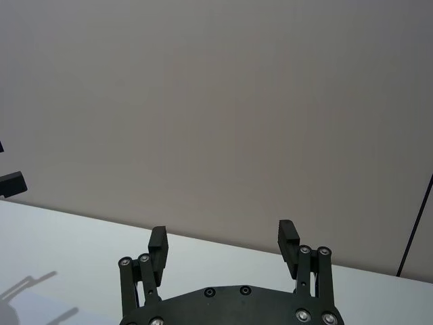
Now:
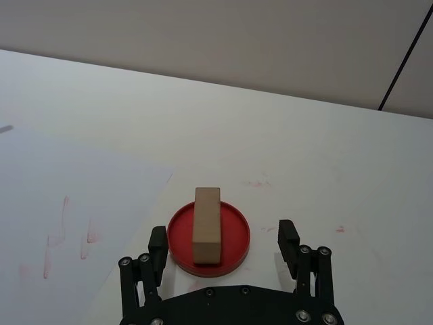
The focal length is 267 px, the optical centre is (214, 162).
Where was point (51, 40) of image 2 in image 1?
[106, 207]
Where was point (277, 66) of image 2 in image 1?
[301, 237]
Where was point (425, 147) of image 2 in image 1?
out of view
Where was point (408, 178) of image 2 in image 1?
out of view
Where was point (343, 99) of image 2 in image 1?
[363, 265]
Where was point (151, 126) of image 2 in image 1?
hidden
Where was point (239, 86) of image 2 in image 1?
[268, 250]
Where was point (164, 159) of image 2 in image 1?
out of view
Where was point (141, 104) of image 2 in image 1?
[185, 275]
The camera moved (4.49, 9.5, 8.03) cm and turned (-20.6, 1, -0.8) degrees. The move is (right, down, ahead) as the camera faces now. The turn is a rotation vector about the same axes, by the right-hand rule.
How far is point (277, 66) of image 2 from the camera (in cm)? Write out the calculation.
Match in image 1: (301, 237)
Lens distortion: small
Without the rotation = (301, 237) rotated by (20.6, -1, 0.8) degrees = (293, 140)
Disparity in y = 140 - 66 = 74 px
Pixels from centre = 140 - 162 = -22 px
Depth = (focal length * move down - pixels from centre * move ahead) / disparity = (267 * 9.5 - (-22) * 8.03) / 74 = (2536.5 - (-176.66)) / 74 = 2713.16 / 74 = 36.7 cm
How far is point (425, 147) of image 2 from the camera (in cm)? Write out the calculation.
Match in image 1: out of view, so can't triangulate
Estimated depth ≈ 30.8 cm
